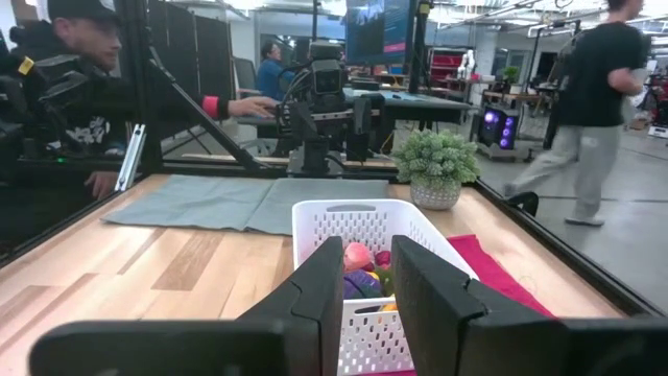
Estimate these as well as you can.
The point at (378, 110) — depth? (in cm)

Maybe 58.7 cm.

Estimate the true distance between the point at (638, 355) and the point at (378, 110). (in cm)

57.4 cm

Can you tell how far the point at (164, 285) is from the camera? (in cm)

Roughly 38.3 cm from the viewpoint.

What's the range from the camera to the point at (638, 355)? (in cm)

I'd say 3.6 cm.

